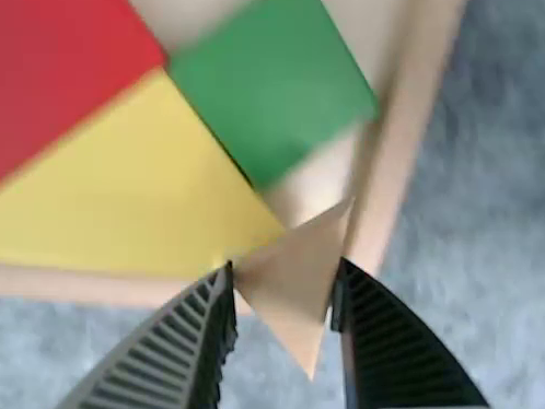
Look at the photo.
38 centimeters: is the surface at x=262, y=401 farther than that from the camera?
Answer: Nope.
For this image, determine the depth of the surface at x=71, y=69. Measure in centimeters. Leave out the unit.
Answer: 10.8
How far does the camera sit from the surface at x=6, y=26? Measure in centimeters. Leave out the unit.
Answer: 10.4
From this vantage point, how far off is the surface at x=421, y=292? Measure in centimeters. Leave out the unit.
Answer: 15.6
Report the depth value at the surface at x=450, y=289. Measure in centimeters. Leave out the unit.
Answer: 15.7
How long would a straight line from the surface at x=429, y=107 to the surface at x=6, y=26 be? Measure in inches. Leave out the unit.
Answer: 3.8
